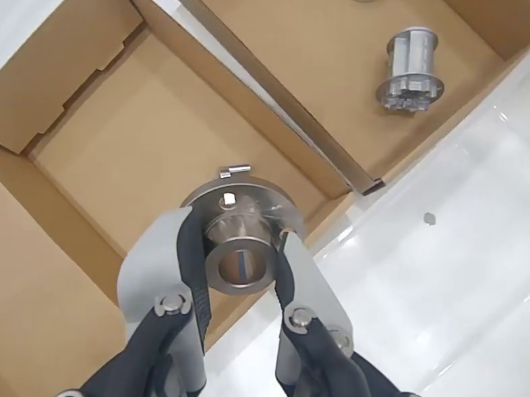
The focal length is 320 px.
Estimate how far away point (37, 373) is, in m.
0.327
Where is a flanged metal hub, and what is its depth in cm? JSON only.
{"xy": [260, 197], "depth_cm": 13.7}
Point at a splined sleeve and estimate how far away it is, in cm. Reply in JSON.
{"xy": [411, 74], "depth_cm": 27.3}
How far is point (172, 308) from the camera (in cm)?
9.3
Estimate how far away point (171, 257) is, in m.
0.106
